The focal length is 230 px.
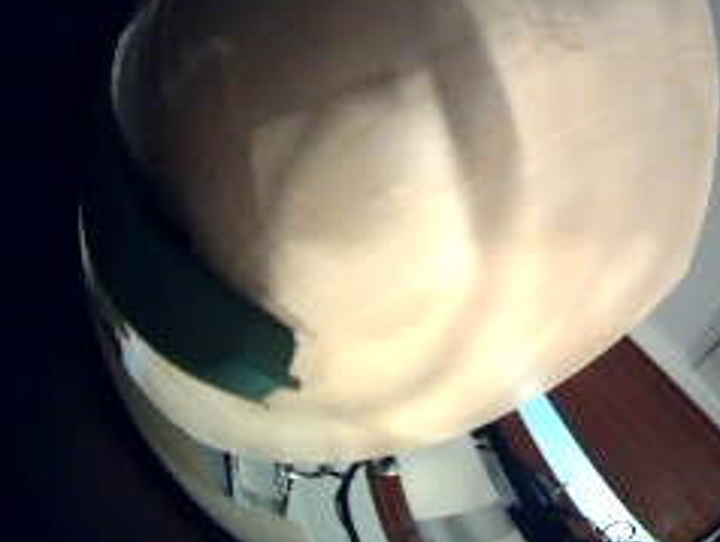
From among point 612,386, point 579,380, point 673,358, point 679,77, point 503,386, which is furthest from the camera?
point 579,380

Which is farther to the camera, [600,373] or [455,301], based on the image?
[600,373]

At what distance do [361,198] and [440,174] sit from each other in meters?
0.020

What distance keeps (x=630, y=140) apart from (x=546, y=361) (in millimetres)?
136

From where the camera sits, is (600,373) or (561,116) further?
(600,373)

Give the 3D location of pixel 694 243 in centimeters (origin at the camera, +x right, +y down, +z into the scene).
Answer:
(26.4, 0.3, 4.6)

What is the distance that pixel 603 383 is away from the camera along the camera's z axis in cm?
79.2

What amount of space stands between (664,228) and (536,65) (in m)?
0.129

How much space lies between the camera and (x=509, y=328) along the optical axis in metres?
0.085

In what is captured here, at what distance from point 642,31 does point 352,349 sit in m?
0.161

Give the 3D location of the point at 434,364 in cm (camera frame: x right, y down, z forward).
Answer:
(2.9, 4.3, 10.0)

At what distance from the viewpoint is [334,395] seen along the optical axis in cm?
11.9

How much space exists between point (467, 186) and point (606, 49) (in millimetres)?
63

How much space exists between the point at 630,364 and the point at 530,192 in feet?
5.441

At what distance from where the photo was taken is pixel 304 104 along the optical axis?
1.79 inches

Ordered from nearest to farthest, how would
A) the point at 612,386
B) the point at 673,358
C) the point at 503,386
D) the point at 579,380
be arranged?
the point at 503,386 < the point at 673,358 < the point at 612,386 < the point at 579,380

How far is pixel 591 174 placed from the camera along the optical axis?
40 mm

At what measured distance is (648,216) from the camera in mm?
43

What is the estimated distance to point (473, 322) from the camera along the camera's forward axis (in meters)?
0.082

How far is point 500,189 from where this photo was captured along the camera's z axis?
0.163 feet

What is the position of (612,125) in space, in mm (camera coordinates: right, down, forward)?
(72, -43, 29)

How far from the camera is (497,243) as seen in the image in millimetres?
60
